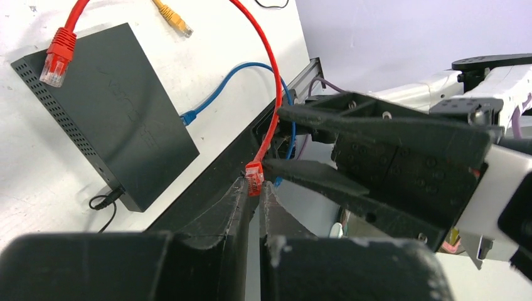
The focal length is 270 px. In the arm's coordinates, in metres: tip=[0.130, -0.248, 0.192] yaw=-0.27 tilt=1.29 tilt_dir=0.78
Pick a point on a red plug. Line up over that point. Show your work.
Red plug: at (254, 175)
Where the gripper would land: (81, 182)
Gap right in the image ~ 0.001 m
Gap up in the image ~ 0.004 m
Image right, in the arm's axes = (cos(yaw), sin(yaw)) = (cos(-0.27), sin(-0.27)) = (0.964, -0.267)
Image up, in the arm's axes = (-sin(yaw), cos(yaw)) = (0.267, 0.964)
Move = gap right * image right + gap up * image up = 0.001 * (0.964, -0.267) + 0.004 * (0.267, 0.964) = (0.002, 0.004) m
Goal = tip + move = (0.130, -0.248) + (0.002, 0.004) = (0.132, -0.244) m
Distance to move = sqrt(0.002**2 + 0.004**2) = 0.004 m
Already lined up (within 0.02 m)? 0.004 < 0.02, so yes
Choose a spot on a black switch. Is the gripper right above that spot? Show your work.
Black switch: at (106, 106)
Where the gripper would land: (81, 182)
Gap right in the image ~ 0.003 m
Gap up in the image ~ 0.067 m
Image right, in the arm's axes = (cos(yaw), sin(yaw)) = (cos(-0.27), sin(-0.27)) = (0.964, -0.267)
Image up, in the arm's axes = (-sin(yaw), cos(yaw)) = (0.267, 0.964)
Move = gap right * image right + gap up * image up = 0.003 * (0.964, -0.267) + 0.067 * (0.267, 0.964) = (0.021, 0.064) m
Goal = tip + move = (0.130, -0.248) + (0.021, 0.064) = (0.151, -0.184) m
Distance to move = sqrt(0.021**2 + 0.064**2) = 0.067 m
Lined up (within 0.02 m)? 0.067 >= 0.02, so no
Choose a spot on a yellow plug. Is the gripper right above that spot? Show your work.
Yellow plug: at (172, 17)
Where the gripper would land: (81, 182)
Gap right in the image ~ 0.078 m
Gap up in the image ~ 0.197 m
Image right, in the arm's axes = (cos(yaw), sin(yaw)) = (cos(-0.27), sin(-0.27)) = (0.964, -0.267)
Image up, in the arm's axes = (-sin(yaw), cos(yaw)) = (0.267, 0.964)
Move = gap right * image right + gap up * image up = 0.078 * (0.964, -0.267) + 0.197 * (0.267, 0.964) = (0.128, 0.169) m
Goal = tip + move = (0.130, -0.248) + (0.128, 0.169) = (0.258, -0.079) m
Distance to move = sqrt(0.128**2 + 0.169**2) = 0.212 m
Lined up (within 0.02 m)? 0.212 >= 0.02, so no
